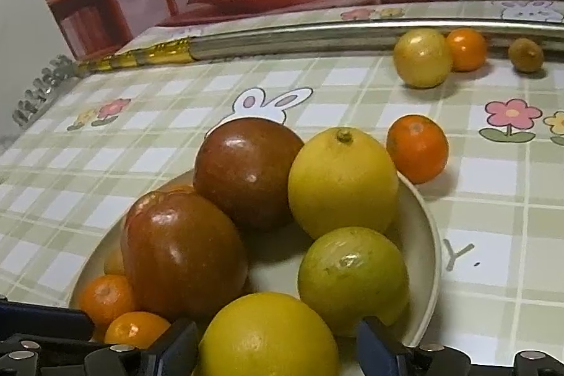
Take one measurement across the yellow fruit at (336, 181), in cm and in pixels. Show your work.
Real size ≈ 5.1 cm
Edges: (288, 186), (397, 176)
Size in the image = √((397 - 288)² + (186 - 176)²) = 109 px
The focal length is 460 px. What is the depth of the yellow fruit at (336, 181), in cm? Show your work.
Depth = focal length · real size / size in the image = 460 · 5.1 / 109 = 21.5 cm
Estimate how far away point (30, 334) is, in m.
0.185
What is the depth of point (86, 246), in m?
0.314
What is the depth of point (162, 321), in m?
0.206
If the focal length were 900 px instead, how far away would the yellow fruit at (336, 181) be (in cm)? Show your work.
Depth = focal length · real size / size in the image = 900 · 5.1 / 109 = 42.1 cm
